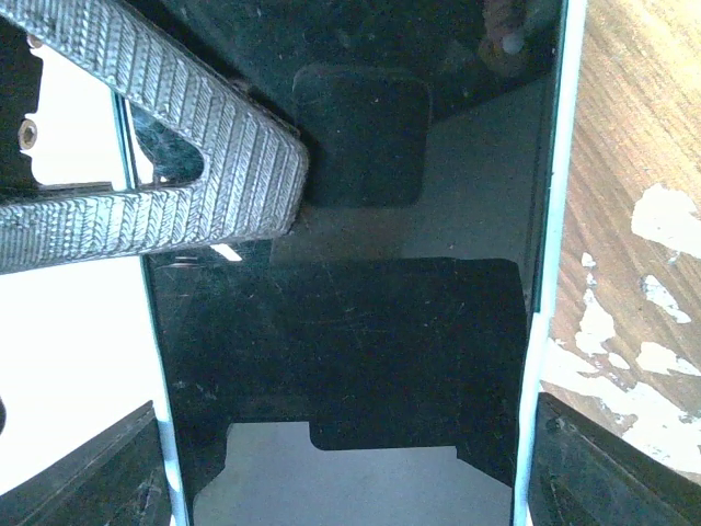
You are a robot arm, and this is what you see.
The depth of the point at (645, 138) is 12.2 cm.
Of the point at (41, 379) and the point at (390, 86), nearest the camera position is the point at (390, 86).
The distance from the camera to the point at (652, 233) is 13.3 cm.
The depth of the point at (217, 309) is 8.1 cm.
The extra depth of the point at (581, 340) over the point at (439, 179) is 9.7 cm.
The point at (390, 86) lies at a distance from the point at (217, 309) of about 5.0 cm.
